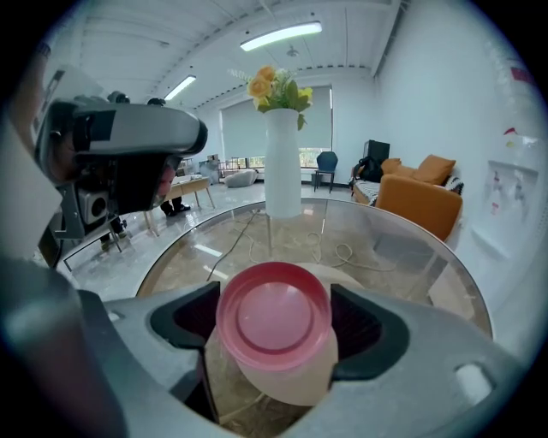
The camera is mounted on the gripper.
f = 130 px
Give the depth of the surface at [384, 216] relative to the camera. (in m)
Estimated at 0.33 meters.

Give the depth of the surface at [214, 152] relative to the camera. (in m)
Estimated at 4.02 meters.

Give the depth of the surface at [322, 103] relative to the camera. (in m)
Estimated at 2.47 meters.

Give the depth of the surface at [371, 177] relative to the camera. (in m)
Estimated at 1.46 meters.

